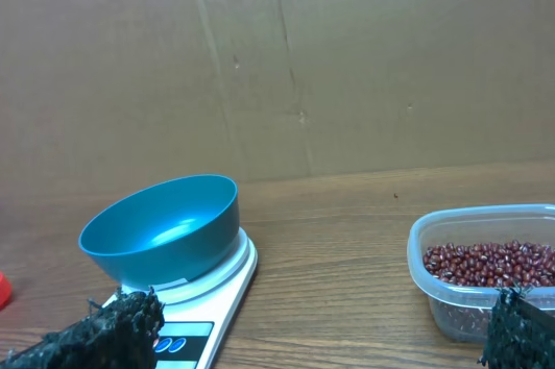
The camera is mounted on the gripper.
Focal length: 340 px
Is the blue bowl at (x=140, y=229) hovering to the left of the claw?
yes

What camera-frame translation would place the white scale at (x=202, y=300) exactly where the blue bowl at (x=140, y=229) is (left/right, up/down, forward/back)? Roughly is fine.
left 0.11 m, up 0.06 m, forward 0.08 m

